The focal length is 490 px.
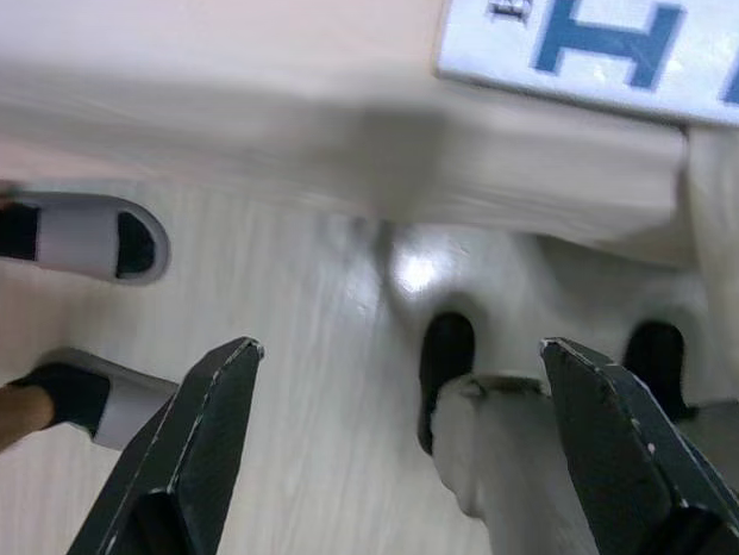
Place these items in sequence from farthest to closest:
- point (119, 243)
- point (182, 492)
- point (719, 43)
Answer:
point (119, 243)
point (719, 43)
point (182, 492)

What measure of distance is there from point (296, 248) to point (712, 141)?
52.6 centimetres

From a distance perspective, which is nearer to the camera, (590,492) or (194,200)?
(590,492)

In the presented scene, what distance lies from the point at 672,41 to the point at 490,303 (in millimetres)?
478

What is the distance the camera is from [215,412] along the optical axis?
0.083 m

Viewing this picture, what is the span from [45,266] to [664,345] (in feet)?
2.665

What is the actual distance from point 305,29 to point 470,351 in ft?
1.538

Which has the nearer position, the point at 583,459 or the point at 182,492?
the point at 182,492

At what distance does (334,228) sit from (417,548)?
45.1cm

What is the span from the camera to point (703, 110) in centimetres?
18.1

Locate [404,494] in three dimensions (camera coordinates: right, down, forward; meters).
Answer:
(0.048, 0.301, 0.672)

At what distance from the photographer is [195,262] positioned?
67.4cm

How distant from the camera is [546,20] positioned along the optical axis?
0.181 m

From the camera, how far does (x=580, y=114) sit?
0.204 meters

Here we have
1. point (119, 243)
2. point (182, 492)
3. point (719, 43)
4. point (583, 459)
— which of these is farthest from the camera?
point (119, 243)

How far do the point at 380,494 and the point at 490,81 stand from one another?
60.9 centimetres

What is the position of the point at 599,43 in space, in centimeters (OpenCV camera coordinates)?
(8.5, -8.7, 18.0)

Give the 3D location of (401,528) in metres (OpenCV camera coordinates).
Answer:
(0.044, 0.344, 0.665)

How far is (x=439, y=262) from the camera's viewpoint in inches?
25.02

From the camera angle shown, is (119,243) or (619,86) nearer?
(619,86)

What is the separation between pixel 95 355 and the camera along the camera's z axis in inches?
26.97

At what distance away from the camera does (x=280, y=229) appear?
66.0cm

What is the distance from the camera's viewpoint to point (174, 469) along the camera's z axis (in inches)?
2.71
